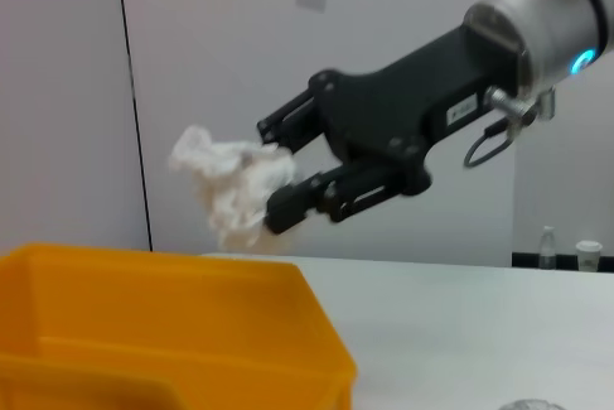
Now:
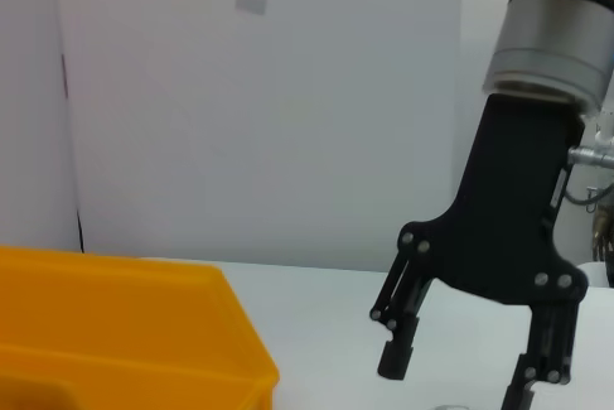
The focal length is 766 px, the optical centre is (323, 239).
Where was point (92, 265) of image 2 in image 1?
[174, 264]
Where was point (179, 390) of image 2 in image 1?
[259, 385]
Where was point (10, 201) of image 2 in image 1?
[84, 202]
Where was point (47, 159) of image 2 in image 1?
[116, 161]
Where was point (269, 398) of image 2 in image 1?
[347, 392]
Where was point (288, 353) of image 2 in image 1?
[357, 348]
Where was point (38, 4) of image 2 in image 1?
[105, 10]
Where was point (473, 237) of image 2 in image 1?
moved
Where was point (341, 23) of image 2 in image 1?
[400, 17]
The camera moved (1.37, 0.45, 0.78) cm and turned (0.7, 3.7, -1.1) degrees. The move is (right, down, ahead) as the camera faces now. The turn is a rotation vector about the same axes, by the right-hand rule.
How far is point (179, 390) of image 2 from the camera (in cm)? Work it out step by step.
Match in image 1: (259, 385)
Lens distortion: small
Corrected for the turn = (259, 385) rotated by (-0.7, -3.7, 1.1) degrees = (206, 394)
Shift in x = 206 − 179 = 27 px
Pixels from centre = 206 − 323 = -117 px
Depth = (focal length × move right − pixels from centre × move ahead) / shift = (766 × 1.37 − (-117) × 0.78) / 27 = (1049.42 − (-91.26)) / 27 = 1140.68 / 27 = 42.2 cm
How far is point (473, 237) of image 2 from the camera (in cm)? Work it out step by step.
Match in image 1: it moved, so can't triangulate
Depth ≈ 34.8 cm
